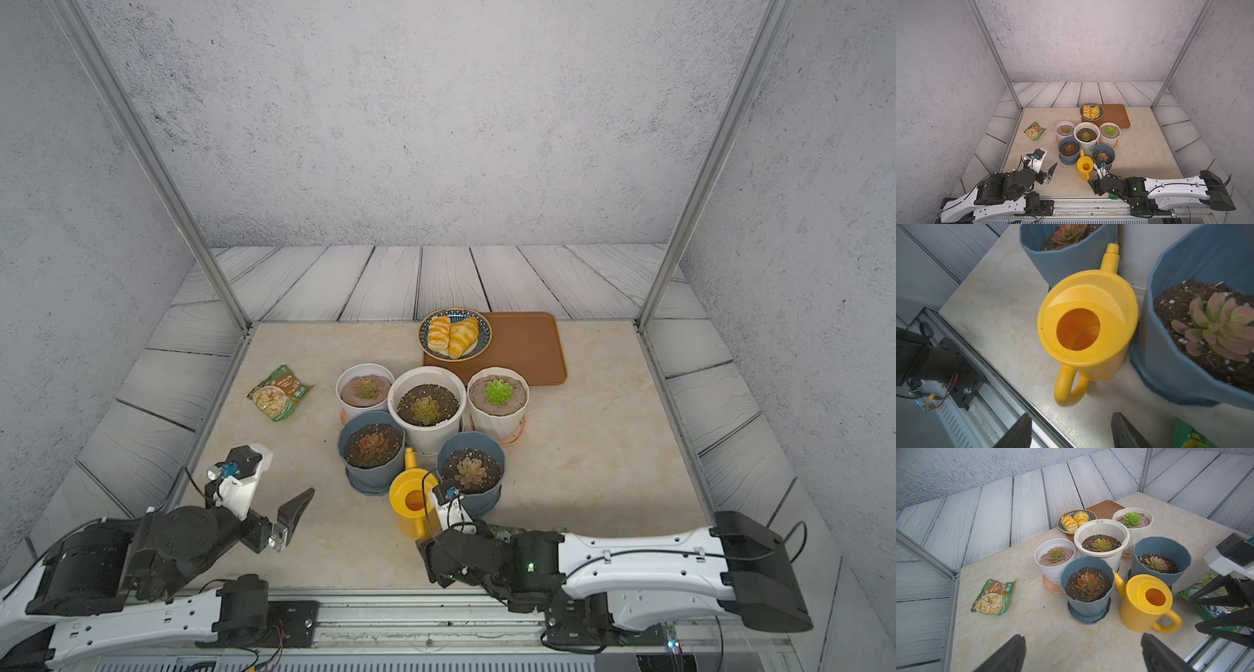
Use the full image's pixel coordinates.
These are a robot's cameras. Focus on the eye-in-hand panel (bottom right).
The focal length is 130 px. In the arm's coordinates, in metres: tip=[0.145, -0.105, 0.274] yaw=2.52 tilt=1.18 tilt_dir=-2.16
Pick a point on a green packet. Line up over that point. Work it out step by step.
Green packet: pixel (1213, 610)
Going straight down, the gripper lands at: (1089, 668)
Gap right in the picture ≈ 0.338 m
Gap up in the picture ≈ 0.109 m
Picture right, in the arm's axes = (cos(yaw), sin(yaw)) = (cos(2.52), sin(2.52)) = (-0.813, 0.582)
Picture up, in the arm's axes = (-sin(yaw), cos(yaw)) = (-0.582, -0.813)
Move = gap right × picture right + gap up × picture up = 0.338 × (-0.813, 0.582) + 0.109 × (-0.582, -0.813) = (-0.338, 0.108) m
Target = tip + move = (0.145, -0.105) + (-0.338, 0.108) = (-0.193, 0.003) m
Length of the move = √((-0.338)² + 0.108²) = 0.355 m
Already lined up (within 0.02 m)? 0.355 ≥ 0.02, so no
